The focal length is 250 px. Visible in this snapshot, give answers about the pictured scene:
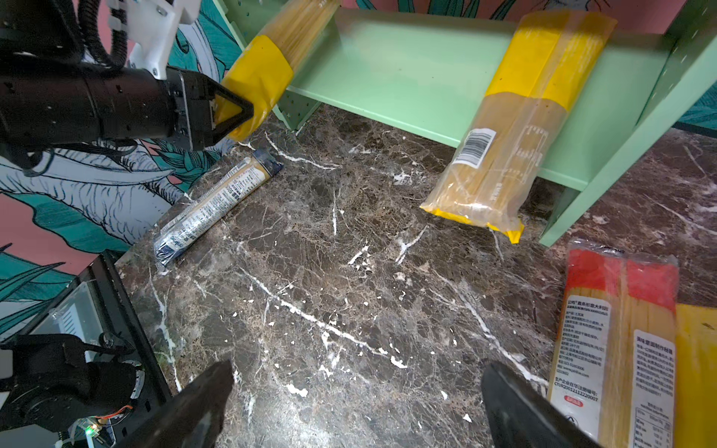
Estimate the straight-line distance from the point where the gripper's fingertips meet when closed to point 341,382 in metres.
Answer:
0.254

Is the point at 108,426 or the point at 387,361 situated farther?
the point at 108,426

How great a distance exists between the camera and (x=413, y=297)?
13.22 inches

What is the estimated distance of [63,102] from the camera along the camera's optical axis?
182 mm

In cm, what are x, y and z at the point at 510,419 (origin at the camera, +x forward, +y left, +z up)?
(7.3, -4.5, -5.1)

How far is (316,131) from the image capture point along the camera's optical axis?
0.531m

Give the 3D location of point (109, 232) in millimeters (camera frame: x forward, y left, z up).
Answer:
(545, 533, -2)

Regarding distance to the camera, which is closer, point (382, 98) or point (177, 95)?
point (177, 95)

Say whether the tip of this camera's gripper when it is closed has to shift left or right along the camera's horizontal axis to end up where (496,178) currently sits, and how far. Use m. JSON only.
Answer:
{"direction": "right", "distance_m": 0.113}

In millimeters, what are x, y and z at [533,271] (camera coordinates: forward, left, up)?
(311, -220, -46)

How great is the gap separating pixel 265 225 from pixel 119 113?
265mm

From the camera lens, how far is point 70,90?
18.5cm

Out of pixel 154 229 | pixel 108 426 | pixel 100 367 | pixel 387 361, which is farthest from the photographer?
pixel 154 229

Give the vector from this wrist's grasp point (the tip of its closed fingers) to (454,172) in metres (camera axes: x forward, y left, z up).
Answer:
(0.121, -0.086, 0.097)

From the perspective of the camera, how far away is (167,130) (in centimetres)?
24.5

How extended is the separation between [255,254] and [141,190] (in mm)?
338

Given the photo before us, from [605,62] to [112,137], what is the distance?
1.547 ft

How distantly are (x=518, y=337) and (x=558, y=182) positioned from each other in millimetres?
165

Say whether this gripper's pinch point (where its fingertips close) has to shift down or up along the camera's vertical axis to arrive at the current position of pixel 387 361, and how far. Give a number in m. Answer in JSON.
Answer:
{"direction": "down", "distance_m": 0.100}

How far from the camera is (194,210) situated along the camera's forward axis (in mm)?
475

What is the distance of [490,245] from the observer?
33.8 centimetres

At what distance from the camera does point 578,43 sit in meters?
0.244

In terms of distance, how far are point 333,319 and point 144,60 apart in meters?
0.334

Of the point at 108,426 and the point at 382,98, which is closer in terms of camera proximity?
the point at 382,98

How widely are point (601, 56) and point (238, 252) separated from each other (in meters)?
0.539

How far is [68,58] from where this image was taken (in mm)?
181

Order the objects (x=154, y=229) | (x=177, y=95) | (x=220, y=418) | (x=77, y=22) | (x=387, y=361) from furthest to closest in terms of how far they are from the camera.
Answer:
(x=154, y=229), (x=387, y=361), (x=177, y=95), (x=77, y=22), (x=220, y=418)
